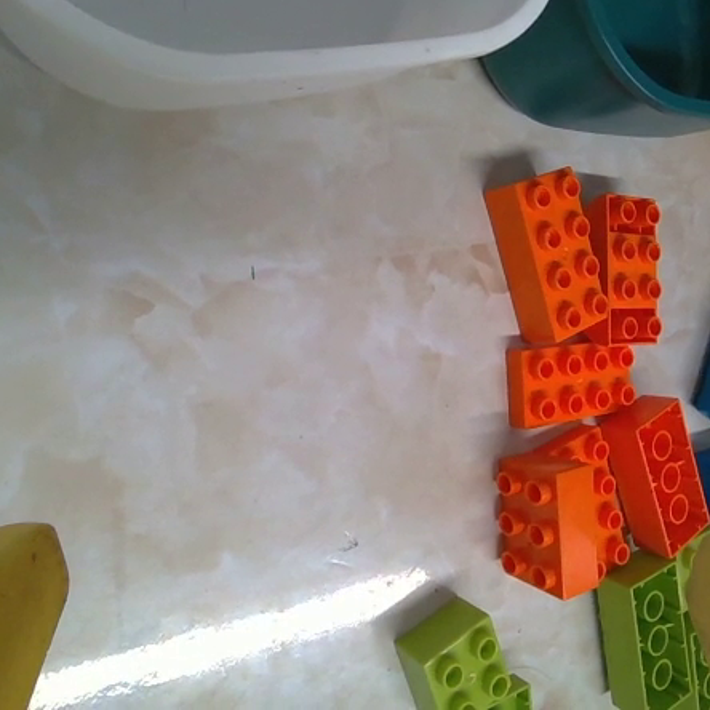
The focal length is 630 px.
Operator: Does a 15 millimetres opening suffice to grasp the orange brick at pixel column 541, row 229 across its width? Answer yes or no.
Robot: No
Operator: What is the length of the orange brick at pixel column 541, row 229 at its widest or tallest, whichever is longer in millimeters?
Robot: 61 millimetres
Operator: nearer the camera? the square green lego at pixel column 453, row 662 or the white bowl
Robot: The white bowl
Operator: Find the depth of the orange brick at pixel column 541, row 229. (Unit: millimeters)
Robot: 238 millimetres
